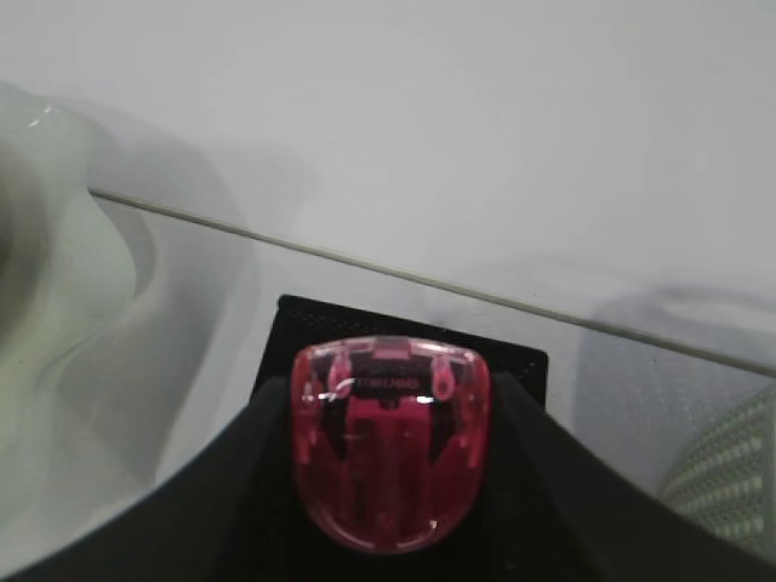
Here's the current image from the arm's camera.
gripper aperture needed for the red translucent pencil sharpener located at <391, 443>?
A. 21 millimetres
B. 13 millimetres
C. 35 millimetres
C
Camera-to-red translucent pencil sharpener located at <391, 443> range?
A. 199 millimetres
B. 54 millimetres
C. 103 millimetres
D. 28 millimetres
C
